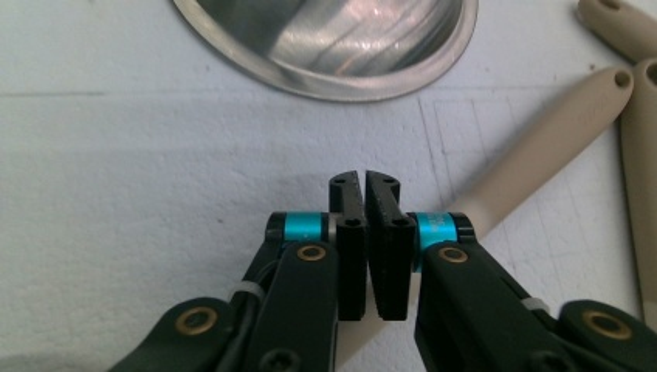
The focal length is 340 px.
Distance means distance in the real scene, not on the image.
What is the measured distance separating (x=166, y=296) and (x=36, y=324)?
1.32 inches

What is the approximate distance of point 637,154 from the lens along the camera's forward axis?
149 millimetres

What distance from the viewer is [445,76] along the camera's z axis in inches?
5.82

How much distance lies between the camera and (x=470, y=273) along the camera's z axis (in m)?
0.062

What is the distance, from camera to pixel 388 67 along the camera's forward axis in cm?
13.7

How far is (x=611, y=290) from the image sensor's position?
0.136 meters

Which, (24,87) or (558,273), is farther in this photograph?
(558,273)

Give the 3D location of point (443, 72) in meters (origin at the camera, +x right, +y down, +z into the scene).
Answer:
(0.051, -0.049, 0.146)

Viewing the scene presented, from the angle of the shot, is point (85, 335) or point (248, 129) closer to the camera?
point (85, 335)

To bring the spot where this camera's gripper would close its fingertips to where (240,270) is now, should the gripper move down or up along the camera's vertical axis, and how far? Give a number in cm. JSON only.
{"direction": "down", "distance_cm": 2.1}

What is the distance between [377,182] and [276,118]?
0.172 feet

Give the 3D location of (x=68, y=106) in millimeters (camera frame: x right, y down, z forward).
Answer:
(-85, -26, 110)

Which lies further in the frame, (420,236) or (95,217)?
(95,217)

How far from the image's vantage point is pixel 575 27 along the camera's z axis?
0.176 meters

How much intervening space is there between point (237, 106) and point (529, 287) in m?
0.130

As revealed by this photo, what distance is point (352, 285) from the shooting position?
7.5 centimetres

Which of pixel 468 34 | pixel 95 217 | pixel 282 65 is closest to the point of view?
pixel 95 217

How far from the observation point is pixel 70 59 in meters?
0.114

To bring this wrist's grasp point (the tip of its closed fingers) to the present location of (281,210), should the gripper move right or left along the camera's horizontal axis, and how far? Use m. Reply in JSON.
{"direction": "left", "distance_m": 0.027}

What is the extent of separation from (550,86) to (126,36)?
0.607 feet

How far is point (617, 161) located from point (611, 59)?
5.9cm

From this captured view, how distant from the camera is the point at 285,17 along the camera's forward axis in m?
0.130

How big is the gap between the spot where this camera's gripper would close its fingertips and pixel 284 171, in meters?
0.029

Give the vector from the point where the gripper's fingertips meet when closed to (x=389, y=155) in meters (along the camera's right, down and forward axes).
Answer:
(0.014, -0.018, 0.018)

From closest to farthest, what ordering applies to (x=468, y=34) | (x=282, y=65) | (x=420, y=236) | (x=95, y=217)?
1. (x=420, y=236)
2. (x=95, y=217)
3. (x=282, y=65)
4. (x=468, y=34)

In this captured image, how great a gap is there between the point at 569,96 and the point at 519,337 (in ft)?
0.448

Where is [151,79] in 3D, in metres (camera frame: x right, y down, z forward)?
(-0.062, -0.037, 0.118)
